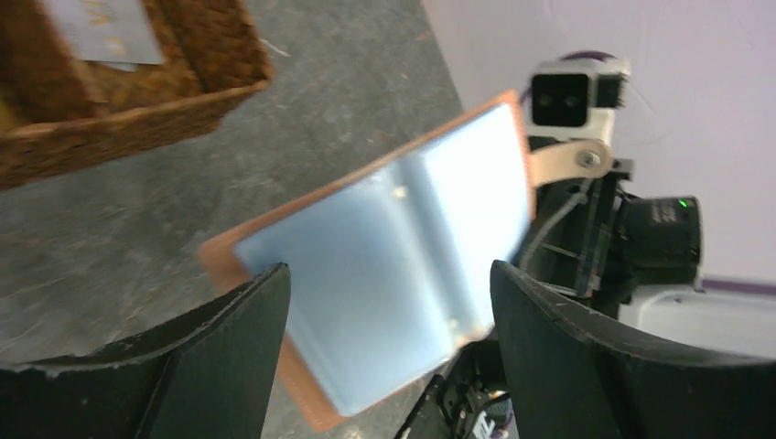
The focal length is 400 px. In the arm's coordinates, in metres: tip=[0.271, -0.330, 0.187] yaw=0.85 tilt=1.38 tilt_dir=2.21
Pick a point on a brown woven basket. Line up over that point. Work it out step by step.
Brown woven basket: at (87, 113)
Where the gripper would land: (375, 273)
Offset right in the image ≈ -0.091 m
Offset up in the image ≈ 0.075 m
Image right, in the arm's axes = (cos(yaw), sin(yaw)) = (cos(0.85), sin(0.85)) = (0.660, 0.751)
Image up, in the arm's axes = (-sin(yaw), cos(yaw)) = (-0.751, 0.660)
Move = offset right × image right + offset up × image up = -0.091 × (0.660, 0.751) + 0.075 × (-0.751, 0.660) = (-0.116, -0.019) m
Goal = tip + move = (0.271, -0.330) + (-0.116, -0.019) = (0.155, -0.349) m
Distance to move = √((-0.116)² + (-0.019)²) = 0.118 m
Already lined up (within 0.02 m)? 0.118 ≥ 0.02, so no
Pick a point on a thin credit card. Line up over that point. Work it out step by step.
Thin credit card: at (103, 26)
Where the gripper would land: (375, 273)
Offset right in the image ≈ -0.093 m
Offset up in the image ≈ 0.170 m
Image right, in the arm's axes = (cos(yaw), sin(yaw)) = (cos(0.85), sin(0.85)) = (0.660, 0.751)
Image up, in the arm's axes = (-sin(yaw), cos(yaw)) = (-0.751, 0.660)
Move = offset right × image right + offset up × image up = -0.093 × (0.660, 0.751) + 0.170 × (-0.751, 0.660) = (-0.189, 0.042) m
Goal = tip + move = (0.271, -0.330) + (-0.189, 0.042) = (0.082, -0.288) m
Distance to move = √((-0.189)² + 0.042²) = 0.194 m
Already lined up (within 0.02 m)? 0.194 ≥ 0.02, so no
